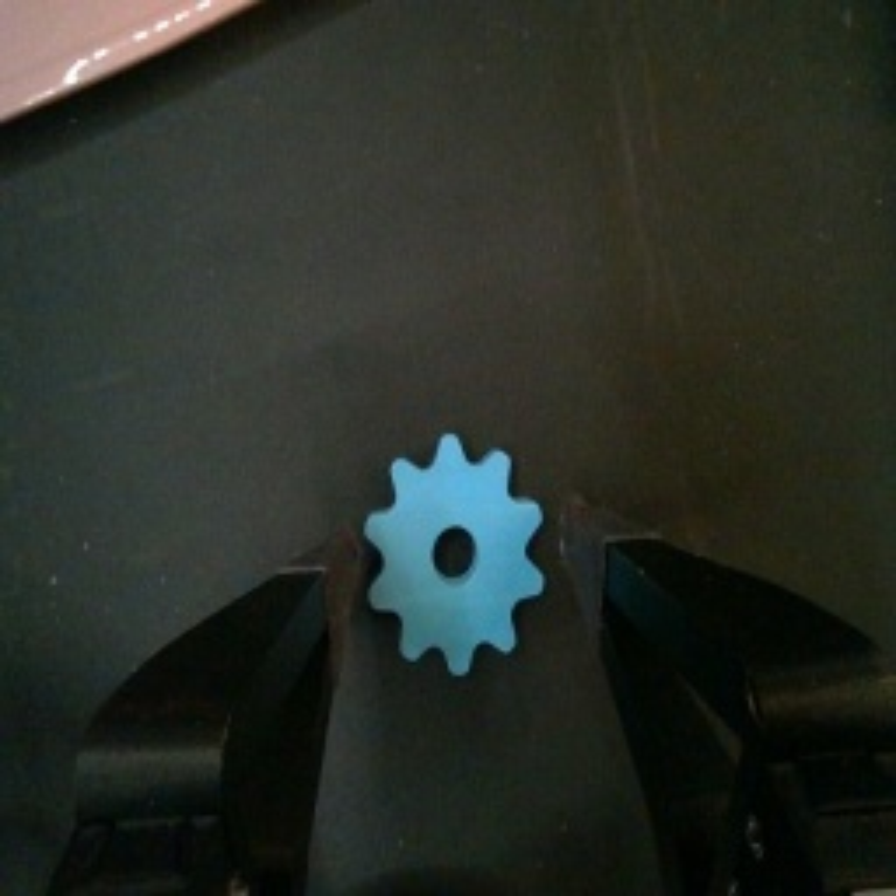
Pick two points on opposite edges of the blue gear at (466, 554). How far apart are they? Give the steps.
Real size: about 3.8 cm
Opposite edges: (383, 554), (523, 554)
Size in the image = 523 - 383 = 140 px
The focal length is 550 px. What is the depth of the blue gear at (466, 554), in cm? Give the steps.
Depth = focal length * real size / size in the image = 550 * 3.8 / 140 = 14.9 cm
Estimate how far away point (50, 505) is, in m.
0.150
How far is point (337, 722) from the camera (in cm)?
15.5
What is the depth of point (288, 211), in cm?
14.6
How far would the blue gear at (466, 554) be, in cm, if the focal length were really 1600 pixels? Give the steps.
Depth = focal length * real size / size in the image = 1600 * 3.8 / 140 = 43.4 cm
